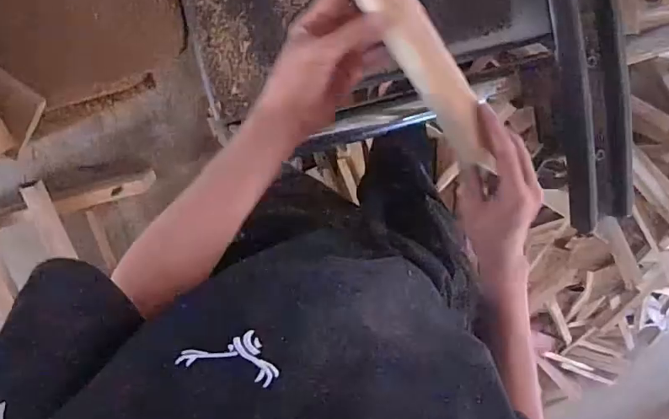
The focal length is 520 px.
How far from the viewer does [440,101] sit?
45.1 cm

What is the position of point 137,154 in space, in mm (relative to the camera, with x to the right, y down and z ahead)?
(-569, -144, 1419)

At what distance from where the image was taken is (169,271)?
463 millimetres

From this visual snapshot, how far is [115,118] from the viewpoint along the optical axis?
1.308 meters

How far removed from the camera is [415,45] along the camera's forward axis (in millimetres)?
434

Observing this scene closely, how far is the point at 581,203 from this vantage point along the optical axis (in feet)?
1.969

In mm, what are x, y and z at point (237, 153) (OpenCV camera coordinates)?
(-86, -49, 452)

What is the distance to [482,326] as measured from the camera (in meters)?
0.547

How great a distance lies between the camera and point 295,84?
0.434 m

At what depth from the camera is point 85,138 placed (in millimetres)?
1319

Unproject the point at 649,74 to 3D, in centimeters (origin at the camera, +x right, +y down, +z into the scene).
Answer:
(66.6, -24.7, 91.7)

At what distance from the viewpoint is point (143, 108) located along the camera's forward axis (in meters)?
1.327
